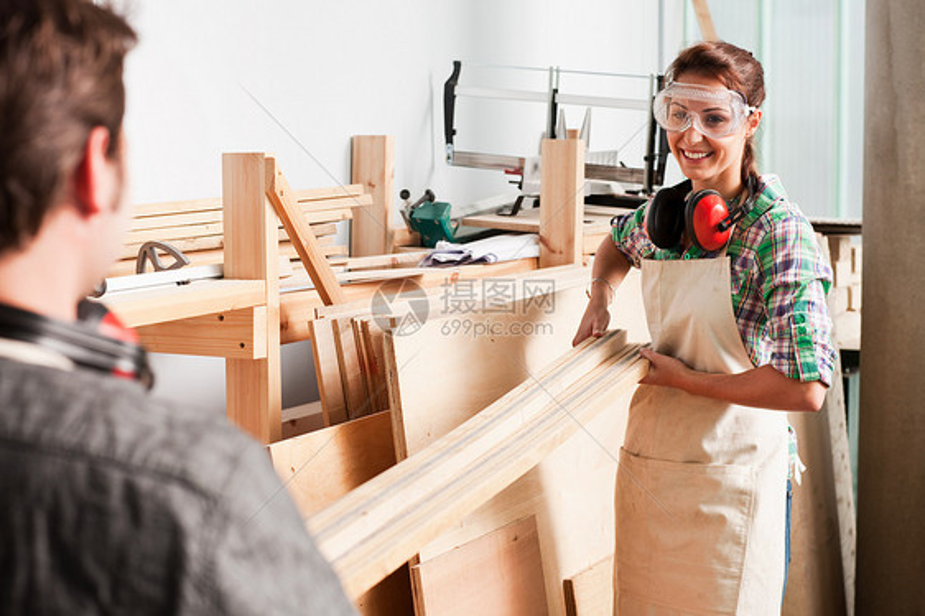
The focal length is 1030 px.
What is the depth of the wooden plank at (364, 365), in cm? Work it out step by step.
Opposite edges: (359, 318), (372, 413)
Actual span ≈ 25.0 cm
Apparent span = sqrt((372 - 359)^2 + (413 - 318)^2) = 96 px
Depth = focal length * actual span / apparent span = 1030 * 25.0 / 96 = 268.2 cm
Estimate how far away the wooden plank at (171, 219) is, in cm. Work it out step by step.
Opposite edges: (131, 222), (222, 216)
Actual span ≈ 25.4 cm
Apparent span = sqrt((222 - 131)^2 + (222 - 216)^2) = 91 px
Depth = focal length * actual span / apparent span = 1030 * 25.4 / 91 = 287.5 cm
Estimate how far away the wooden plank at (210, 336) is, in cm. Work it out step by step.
Opposite edges: (138, 333), (268, 333)
Actual span ≈ 32.3 cm
Apparent span = 268 - 138 = 130 px
Depth = focal length * actual span / apparent span = 1030 * 32.3 / 130 = 255.9 cm
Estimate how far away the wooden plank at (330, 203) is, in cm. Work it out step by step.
Opposite edges: (300, 205), (372, 201)
Actual span ≈ 23.5 cm
Apparent span = sqrt((372 - 300)^2 + (205 - 201)^2) = 72 px
Depth = focal length * actual span / apparent span = 1030 * 23.5 / 72 = 336.2 cm
